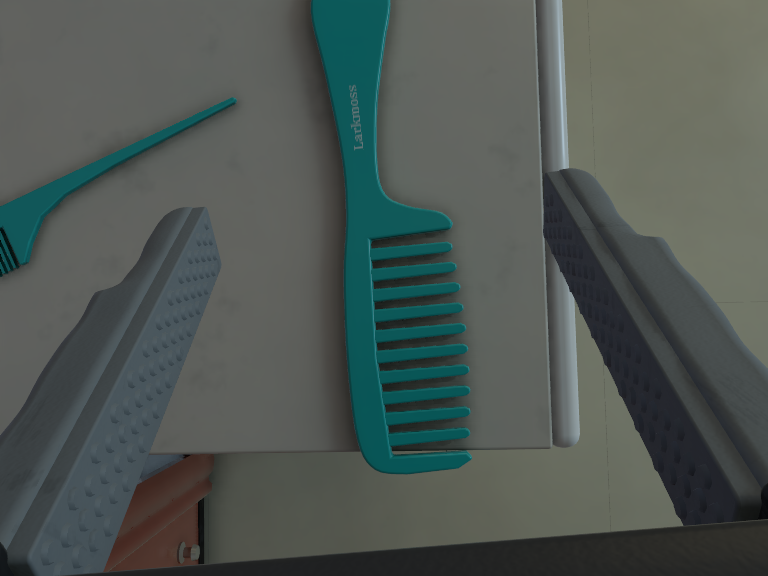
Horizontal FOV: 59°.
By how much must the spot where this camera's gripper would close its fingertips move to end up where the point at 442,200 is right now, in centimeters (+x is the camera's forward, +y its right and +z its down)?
(11.6, 2.6, -2.0)

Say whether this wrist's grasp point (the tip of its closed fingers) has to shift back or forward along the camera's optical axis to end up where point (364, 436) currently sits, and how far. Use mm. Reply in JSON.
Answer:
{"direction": "forward", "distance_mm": 106}

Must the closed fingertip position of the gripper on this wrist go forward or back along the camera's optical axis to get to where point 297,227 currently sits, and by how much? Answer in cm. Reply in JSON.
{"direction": "forward", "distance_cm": 11.8}

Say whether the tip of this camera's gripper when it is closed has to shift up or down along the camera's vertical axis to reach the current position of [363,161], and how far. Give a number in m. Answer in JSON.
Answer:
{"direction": "up", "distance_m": 0.036}

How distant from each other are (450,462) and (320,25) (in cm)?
18.8

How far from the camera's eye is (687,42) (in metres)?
1.040

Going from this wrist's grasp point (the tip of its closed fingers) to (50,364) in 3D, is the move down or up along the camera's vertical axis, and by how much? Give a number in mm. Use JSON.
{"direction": "down", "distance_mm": 29}

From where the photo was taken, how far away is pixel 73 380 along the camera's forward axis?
0.107 meters

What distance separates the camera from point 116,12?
295 mm

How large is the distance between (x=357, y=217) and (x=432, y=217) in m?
0.031

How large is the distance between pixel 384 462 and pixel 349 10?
18.8cm

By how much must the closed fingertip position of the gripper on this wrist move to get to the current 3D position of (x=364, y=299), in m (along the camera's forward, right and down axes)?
(0.110, -0.006, 0.021)

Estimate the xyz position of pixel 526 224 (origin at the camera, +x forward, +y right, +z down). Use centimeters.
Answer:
(28.1, 5.9, -2.6)

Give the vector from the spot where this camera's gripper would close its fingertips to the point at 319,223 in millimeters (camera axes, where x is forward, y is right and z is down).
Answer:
(118, -26, -10)

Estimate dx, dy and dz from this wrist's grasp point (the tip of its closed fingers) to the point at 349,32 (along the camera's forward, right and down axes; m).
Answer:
(0.117, -0.013, -0.090)

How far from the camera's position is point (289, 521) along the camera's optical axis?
1.022 meters

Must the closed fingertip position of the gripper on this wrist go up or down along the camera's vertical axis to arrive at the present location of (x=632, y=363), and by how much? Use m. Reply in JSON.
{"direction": "down", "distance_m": 0.029}

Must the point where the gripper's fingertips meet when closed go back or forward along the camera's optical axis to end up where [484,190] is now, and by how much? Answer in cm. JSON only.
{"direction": "forward", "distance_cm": 11.5}

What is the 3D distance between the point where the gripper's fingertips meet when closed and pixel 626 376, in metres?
0.076

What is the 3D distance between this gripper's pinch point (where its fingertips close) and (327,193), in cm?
12.2
